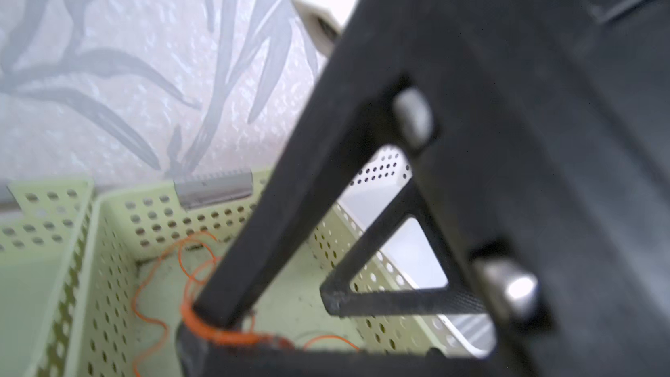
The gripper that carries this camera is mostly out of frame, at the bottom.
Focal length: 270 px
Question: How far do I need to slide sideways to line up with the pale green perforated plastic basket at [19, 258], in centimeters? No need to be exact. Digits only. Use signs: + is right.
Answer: -32

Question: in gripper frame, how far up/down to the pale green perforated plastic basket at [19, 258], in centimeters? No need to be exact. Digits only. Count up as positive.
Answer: -8

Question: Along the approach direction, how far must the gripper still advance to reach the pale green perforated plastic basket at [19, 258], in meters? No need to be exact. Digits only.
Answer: 0.17

